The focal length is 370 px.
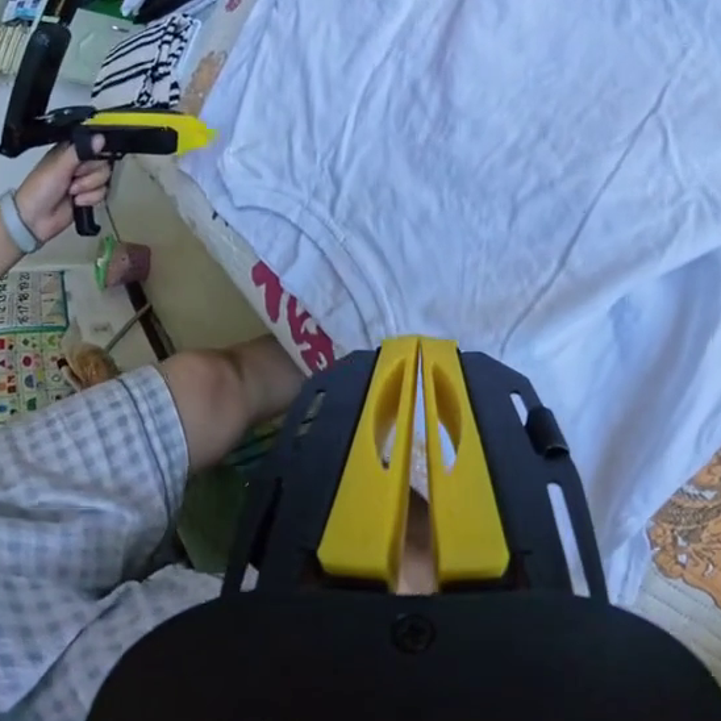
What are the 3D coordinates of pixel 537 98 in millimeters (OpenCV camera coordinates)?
(88, -140, 150)

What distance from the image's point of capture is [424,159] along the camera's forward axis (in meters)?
0.20

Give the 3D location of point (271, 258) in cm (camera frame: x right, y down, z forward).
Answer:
(-7.4, -8.2, 29.4)

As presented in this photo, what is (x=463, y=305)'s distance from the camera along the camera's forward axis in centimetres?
19.6

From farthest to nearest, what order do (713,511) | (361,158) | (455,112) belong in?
(361,158)
(455,112)
(713,511)

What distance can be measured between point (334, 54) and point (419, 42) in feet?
0.27

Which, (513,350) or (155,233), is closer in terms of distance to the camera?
(513,350)

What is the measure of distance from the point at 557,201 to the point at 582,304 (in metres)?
0.05

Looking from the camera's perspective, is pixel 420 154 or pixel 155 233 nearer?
pixel 420 154

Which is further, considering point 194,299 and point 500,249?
point 194,299

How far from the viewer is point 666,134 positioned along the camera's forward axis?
0.371 ft

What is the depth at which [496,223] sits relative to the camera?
17.7cm

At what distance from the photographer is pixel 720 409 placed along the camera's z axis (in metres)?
0.11

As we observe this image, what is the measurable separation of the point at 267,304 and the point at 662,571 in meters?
0.34

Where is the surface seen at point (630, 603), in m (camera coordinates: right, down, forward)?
(0.148, 0.142, 0.146)

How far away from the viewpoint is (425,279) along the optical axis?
20.9 centimetres

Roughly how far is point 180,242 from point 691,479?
1713 millimetres

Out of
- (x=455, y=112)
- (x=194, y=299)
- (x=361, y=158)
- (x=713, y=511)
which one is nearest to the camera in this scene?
(x=713, y=511)

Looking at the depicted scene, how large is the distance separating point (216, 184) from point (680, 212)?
396 millimetres

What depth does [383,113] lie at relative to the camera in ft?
0.70

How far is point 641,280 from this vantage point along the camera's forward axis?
0.14 m

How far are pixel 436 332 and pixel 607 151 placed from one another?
134 mm

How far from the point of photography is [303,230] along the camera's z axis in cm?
26.8
